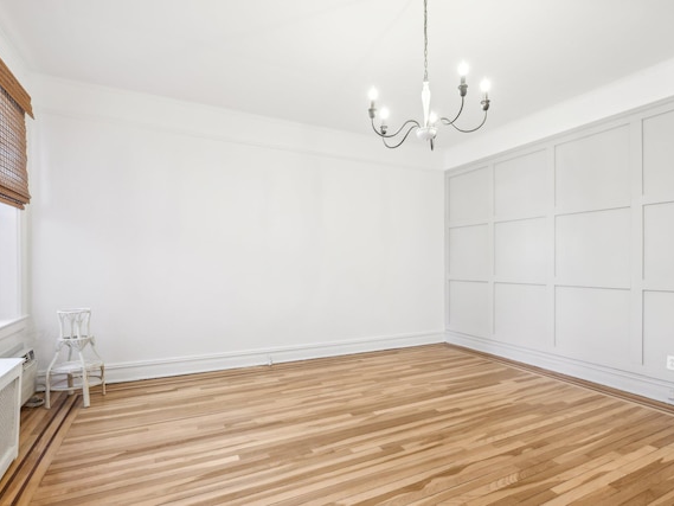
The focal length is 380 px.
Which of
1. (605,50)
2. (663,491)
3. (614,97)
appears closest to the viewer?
(663,491)

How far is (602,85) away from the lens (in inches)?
145

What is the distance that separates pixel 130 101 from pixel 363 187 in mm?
2862

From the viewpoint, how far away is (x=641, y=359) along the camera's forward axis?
3.47 m

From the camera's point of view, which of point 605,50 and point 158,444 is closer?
point 158,444

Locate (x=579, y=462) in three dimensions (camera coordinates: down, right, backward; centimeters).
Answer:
(127, 148, -230)

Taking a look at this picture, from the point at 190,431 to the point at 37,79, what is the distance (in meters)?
3.48

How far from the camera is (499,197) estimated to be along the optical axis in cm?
493

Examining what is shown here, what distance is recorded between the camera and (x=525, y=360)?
179 inches

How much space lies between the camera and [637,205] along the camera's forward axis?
3.50m

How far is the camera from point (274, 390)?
359 cm

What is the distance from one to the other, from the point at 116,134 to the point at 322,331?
3167mm

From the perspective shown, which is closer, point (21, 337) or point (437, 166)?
point (21, 337)

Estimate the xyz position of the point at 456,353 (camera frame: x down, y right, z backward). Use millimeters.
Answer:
(1337, 1587, -5022)

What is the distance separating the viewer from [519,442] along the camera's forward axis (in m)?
2.55

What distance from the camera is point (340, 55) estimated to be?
10.4ft

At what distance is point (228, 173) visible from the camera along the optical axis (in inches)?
170

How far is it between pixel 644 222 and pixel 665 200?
0.77 feet

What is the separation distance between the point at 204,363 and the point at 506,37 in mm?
4162

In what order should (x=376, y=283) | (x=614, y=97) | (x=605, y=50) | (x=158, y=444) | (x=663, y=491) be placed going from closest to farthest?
1. (x=663, y=491)
2. (x=158, y=444)
3. (x=605, y=50)
4. (x=614, y=97)
5. (x=376, y=283)

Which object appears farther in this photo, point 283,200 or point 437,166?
point 437,166

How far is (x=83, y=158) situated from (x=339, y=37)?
2.73 m

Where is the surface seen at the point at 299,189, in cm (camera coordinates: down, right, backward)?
(-80, -47, -473)
